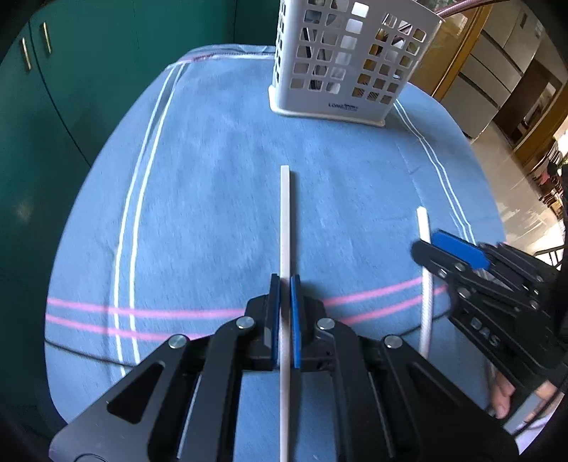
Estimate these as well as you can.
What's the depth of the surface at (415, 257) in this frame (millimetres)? 150 mm.
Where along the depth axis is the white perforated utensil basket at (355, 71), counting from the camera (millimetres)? 158 mm.
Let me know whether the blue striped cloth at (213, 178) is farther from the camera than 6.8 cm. Yes.
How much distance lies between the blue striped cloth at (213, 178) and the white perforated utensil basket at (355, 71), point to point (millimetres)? 160 mm.
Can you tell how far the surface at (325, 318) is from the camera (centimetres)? 8.0 cm.
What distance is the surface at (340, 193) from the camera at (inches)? 6.7 in.
